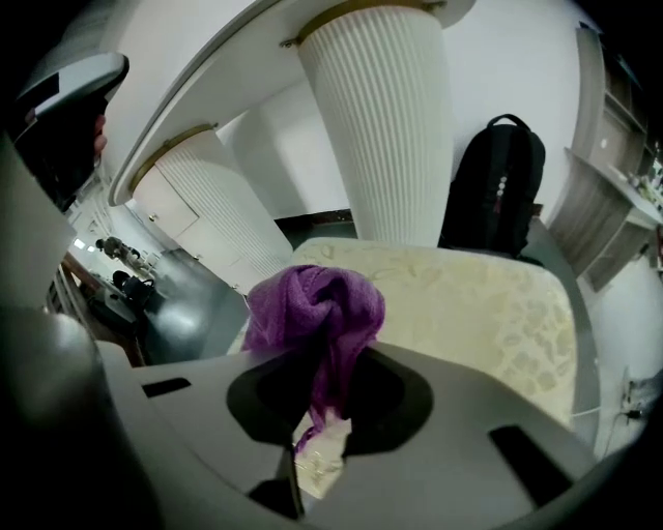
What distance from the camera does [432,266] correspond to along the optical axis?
4.74 inches

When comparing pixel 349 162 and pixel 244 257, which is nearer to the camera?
pixel 349 162

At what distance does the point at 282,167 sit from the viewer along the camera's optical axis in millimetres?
701

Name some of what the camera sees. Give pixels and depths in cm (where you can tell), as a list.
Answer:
- seat (476, 310): 8.6 cm
- black backpack (498, 186)
- cloth (317, 305)
- white ribbed column (383, 113)

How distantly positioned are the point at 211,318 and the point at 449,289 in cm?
117.1

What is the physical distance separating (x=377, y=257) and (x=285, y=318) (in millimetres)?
98

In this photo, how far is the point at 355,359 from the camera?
0.085 metres

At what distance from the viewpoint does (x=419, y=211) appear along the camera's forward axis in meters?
0.336

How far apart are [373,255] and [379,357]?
0.095m

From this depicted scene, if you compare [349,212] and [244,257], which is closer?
[244,257]

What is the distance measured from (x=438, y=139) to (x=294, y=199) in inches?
30.82

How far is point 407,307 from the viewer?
107 millimetres

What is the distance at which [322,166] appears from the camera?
2.191 feet

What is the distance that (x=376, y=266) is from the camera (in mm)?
139

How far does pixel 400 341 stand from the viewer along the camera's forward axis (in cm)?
9.4

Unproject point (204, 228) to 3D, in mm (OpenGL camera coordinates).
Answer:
(-433, 115, -432)

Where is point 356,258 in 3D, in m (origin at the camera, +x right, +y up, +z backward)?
(0.023, 0.004, -0.153)

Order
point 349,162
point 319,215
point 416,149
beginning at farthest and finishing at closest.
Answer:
point 319,215 > point 349,162 > point 416,149
